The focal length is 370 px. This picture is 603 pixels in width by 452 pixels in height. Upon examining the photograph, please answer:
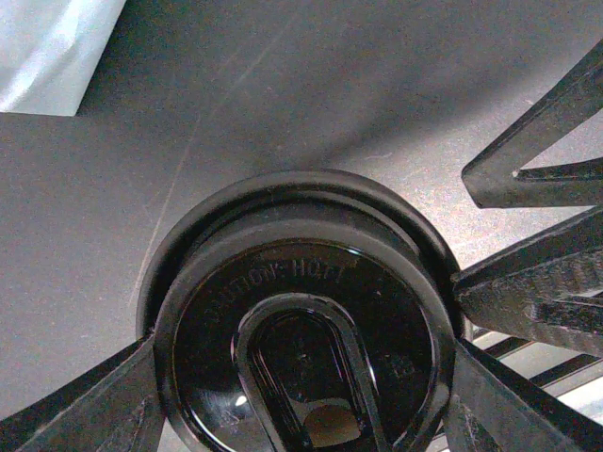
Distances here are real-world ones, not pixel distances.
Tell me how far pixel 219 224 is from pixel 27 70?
111 mm

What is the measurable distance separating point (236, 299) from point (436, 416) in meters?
0.052

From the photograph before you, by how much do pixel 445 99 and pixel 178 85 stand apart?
0.450 feet

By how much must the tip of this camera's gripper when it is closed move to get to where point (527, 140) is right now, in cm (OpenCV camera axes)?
(6.5, -5.9, 1.1)

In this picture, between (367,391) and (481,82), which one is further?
(481,82)

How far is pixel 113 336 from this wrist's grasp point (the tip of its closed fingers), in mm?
167

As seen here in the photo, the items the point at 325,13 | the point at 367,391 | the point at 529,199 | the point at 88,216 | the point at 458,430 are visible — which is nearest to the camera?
the point at 458,430

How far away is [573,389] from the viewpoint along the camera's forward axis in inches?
8.55

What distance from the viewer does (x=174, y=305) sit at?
3.21 inches

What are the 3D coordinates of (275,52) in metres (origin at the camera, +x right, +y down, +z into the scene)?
(-0.014, -0.089, 0.186)

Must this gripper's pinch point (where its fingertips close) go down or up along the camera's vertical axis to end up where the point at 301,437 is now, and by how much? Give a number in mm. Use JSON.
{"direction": "down", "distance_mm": 18}

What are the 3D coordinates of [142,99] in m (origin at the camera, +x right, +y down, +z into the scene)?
(-0.083, -0.067, 0.191)

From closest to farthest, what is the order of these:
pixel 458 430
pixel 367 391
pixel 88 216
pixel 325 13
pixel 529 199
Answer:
pixel 458 430 → pixel 367 391 → pixel 529 199 → pixel 325 13 → pixel 88 216

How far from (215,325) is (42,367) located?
203mm

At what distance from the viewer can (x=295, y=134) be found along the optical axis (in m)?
0.193

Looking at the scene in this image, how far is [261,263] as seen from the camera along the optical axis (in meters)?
0.081

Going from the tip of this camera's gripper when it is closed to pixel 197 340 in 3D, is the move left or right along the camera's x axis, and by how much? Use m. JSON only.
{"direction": "left", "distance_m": 0.025}

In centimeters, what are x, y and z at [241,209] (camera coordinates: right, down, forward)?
(-1.5, -0.5, 9.2)

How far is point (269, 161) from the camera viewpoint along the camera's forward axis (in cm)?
19.6

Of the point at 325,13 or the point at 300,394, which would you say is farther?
the point at 325,13

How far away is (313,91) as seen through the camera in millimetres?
189

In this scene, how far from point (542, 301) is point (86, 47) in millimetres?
191

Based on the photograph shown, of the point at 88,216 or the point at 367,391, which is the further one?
the point at 88,216

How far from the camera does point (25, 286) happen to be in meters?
0.211

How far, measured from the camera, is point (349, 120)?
19.1cm

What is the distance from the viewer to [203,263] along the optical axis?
80 mm

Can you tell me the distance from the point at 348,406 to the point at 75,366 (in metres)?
0.202
